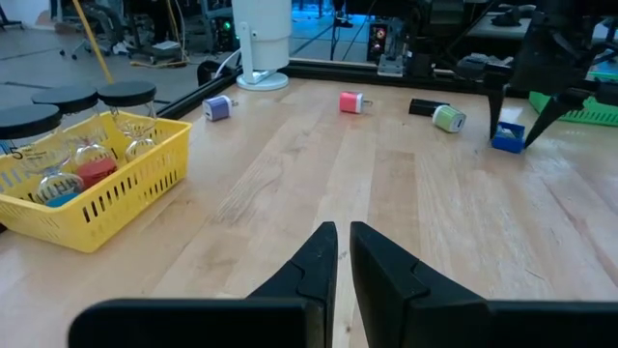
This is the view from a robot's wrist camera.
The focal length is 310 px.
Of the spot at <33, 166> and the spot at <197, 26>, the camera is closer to the spot at <33, 166>.
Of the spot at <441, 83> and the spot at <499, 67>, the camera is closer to the spot at <499, 67>.
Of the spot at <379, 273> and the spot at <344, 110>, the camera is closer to the spot at <379, 273>.
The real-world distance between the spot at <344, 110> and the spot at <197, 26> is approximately 3.991m.
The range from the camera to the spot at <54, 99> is 0.250m.
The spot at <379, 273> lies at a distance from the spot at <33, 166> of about 0.284m.
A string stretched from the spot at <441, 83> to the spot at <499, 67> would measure 0.230m.
